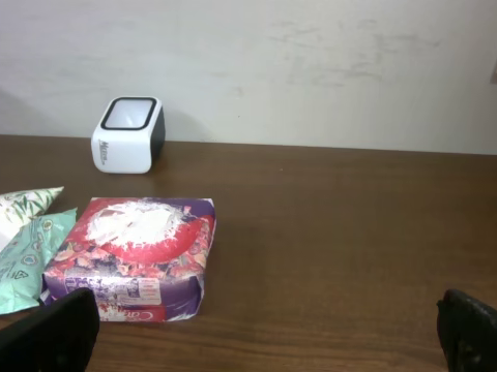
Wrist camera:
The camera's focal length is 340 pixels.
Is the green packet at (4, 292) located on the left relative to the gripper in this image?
Yes

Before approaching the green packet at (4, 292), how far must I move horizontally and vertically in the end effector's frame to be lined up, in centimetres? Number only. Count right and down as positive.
(-21.2, 12.3)

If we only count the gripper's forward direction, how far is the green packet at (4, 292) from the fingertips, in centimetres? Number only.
13.7

